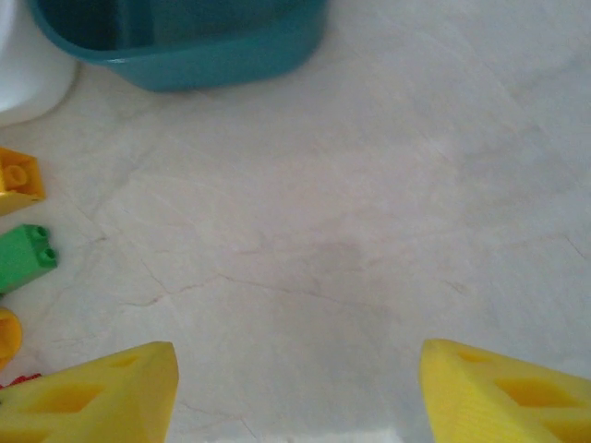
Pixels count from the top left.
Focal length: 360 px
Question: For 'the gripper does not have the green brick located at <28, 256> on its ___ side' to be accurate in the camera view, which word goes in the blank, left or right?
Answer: right

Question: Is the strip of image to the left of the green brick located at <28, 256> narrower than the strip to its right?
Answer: yes

